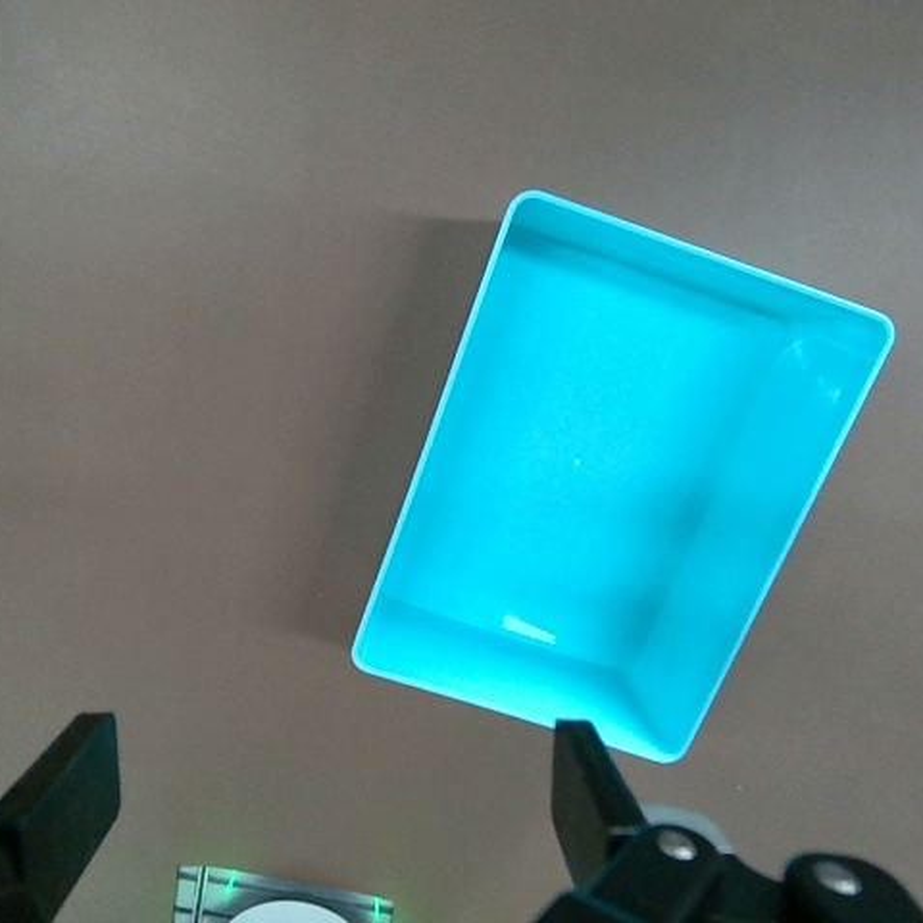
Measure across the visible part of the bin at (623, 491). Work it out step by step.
Actual size ≈ 25.0 cm
Opposite edges: (434, 424), (787, 550)
Size in pixels = sqrt((787 - 434)^2 + (550 - 424)^2) = 375 px
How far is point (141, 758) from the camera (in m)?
0.641
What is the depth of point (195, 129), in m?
0.508
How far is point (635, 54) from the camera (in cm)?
48.7
